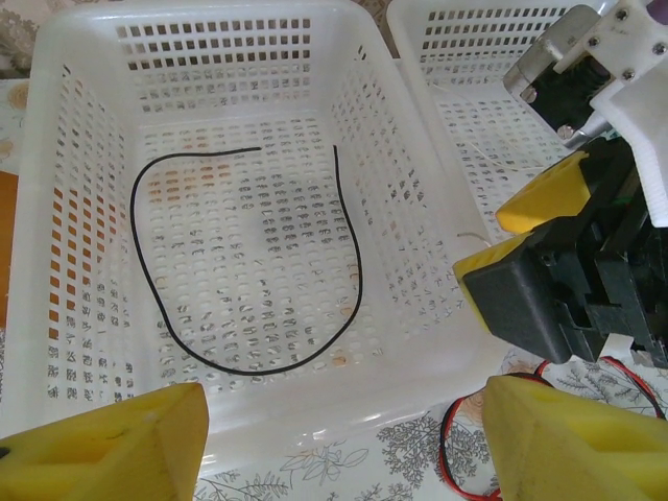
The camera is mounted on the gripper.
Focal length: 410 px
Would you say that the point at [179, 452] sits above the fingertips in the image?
No.
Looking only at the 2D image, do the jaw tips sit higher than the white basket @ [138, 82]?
No.
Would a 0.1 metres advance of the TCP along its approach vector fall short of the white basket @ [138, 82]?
Yes.
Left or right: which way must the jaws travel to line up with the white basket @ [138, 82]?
left
